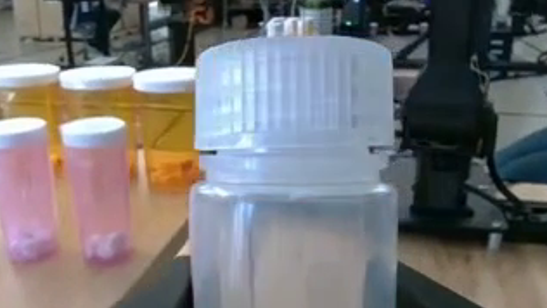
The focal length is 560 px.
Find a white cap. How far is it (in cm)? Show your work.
Position in the image: (293, 94)
Endpoints: (195, 94), (391, 91)
Size in pixels = √((391 − 195)² + (94 − 91)²) = 196 px
True size ≈ 3.3 cm
Depth = focal length × true size ÷ size in pixels = 560 × 3.3 ÷ 196 = 9.4 cm
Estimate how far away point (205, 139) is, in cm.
9.6
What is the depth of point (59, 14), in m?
5.79
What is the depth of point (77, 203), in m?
0.24
